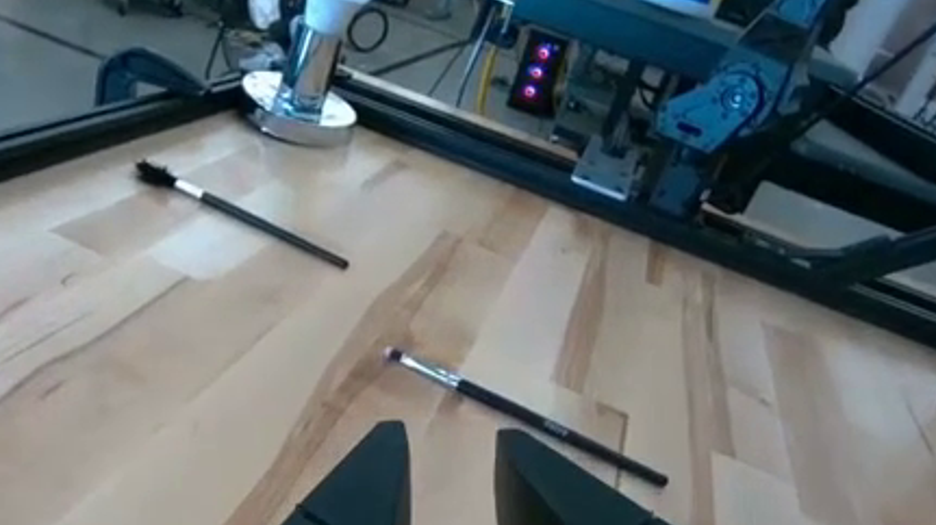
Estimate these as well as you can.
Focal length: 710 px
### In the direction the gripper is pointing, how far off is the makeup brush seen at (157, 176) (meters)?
Looks like 0.343 meters.

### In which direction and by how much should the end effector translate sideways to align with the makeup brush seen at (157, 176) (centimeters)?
About 15.9 centimeters left, I think.

